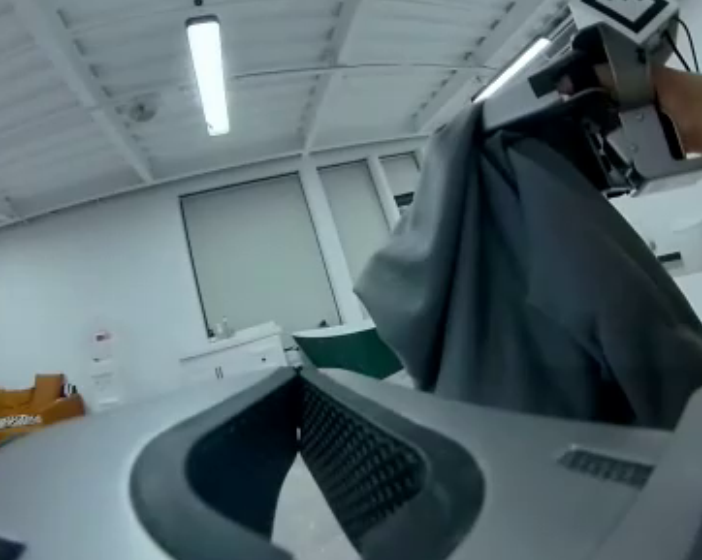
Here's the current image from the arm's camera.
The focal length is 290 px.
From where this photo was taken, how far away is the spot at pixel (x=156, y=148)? About 231.3 cm.
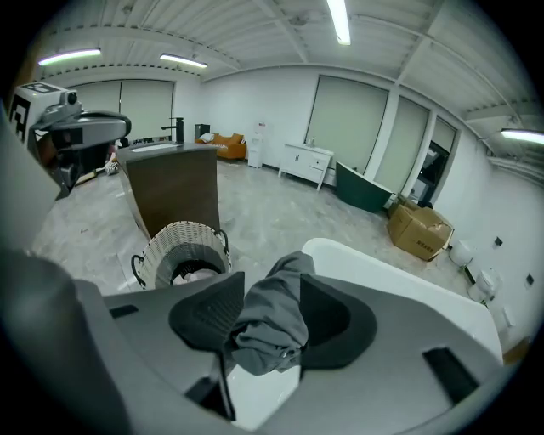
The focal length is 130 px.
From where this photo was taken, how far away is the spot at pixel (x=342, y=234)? About 141.3 cm.
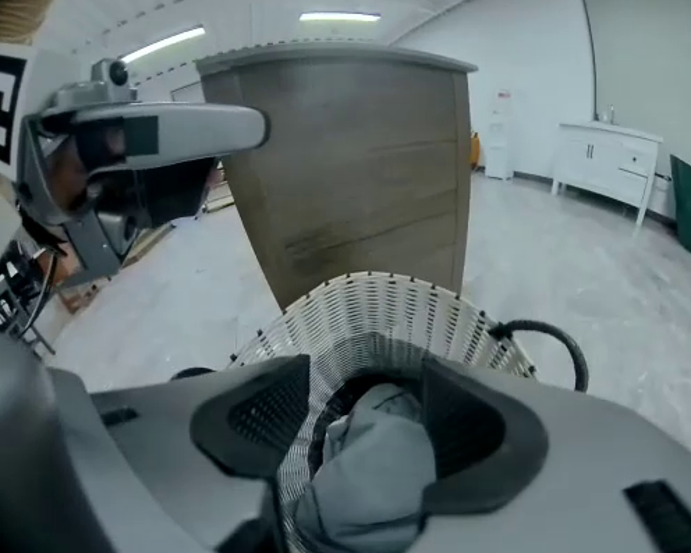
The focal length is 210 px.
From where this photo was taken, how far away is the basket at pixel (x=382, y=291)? About 35.2 cm.
